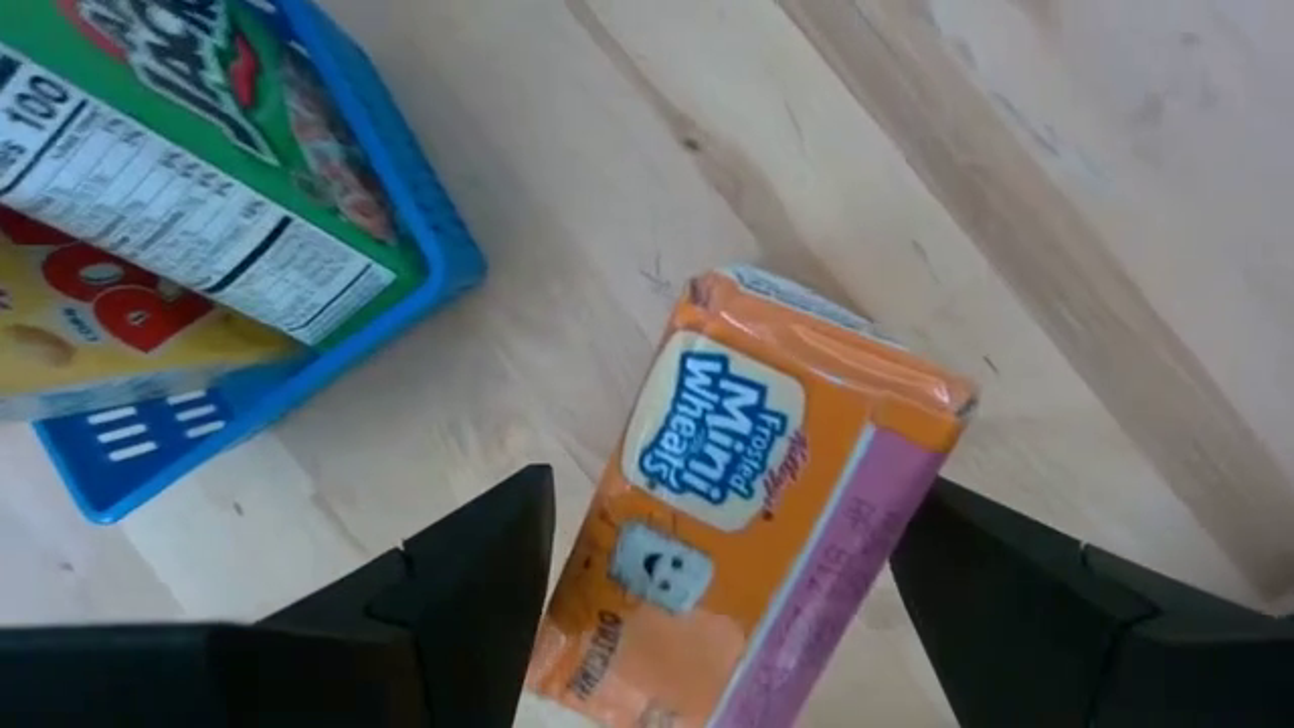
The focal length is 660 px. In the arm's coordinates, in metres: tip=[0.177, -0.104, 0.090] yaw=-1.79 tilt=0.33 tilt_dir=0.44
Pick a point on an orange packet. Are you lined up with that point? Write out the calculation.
Orange packet: pixel (797, 423)
Spot straight below the gripper: (712, 485)
Gap right in the picture ≈ 0.013 m
Gap up in the picture ≈ 0.015 m
Picture right, in the arm's axes = (cos(yaw), sin(yaw)) = (cos(-1.79), sin(-1.79)) = (-0.217, -0.976)
Picture up, in the arm's axes = (-sin(yaw), cos(yaw)) = (0.976, -0.217)
Move = gap right × picture right + gap up × picture up = 0.013 × (-0.217, -0.976) + 0.015 × (0.976, -0.217) = (0.012, -0.016) m
Goal = tip + move = (0.177, -0.104) + (0.012, -0.016) = (0.189, -0.120) m
Distance to move = √(0.012² + (-0.016)²) = 0.02000 m
Lined up (within 0.02 m)? 0.02000 ≥ 0.02, so no
